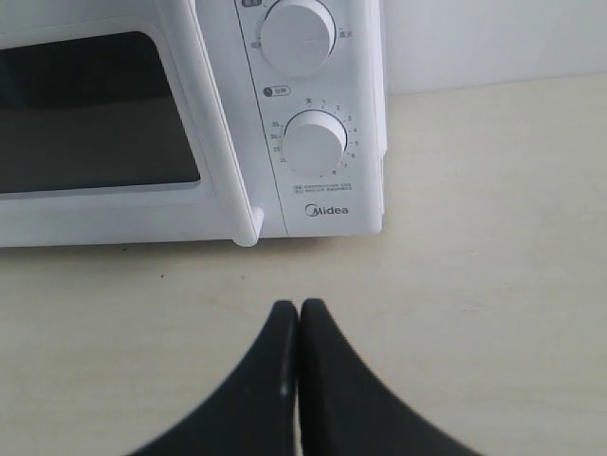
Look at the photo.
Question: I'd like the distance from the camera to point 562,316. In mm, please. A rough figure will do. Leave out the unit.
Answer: 305

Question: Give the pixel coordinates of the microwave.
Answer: 314,123

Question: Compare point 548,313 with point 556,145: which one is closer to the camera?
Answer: point 548,313

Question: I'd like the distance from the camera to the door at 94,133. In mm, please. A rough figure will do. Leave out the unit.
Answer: 370

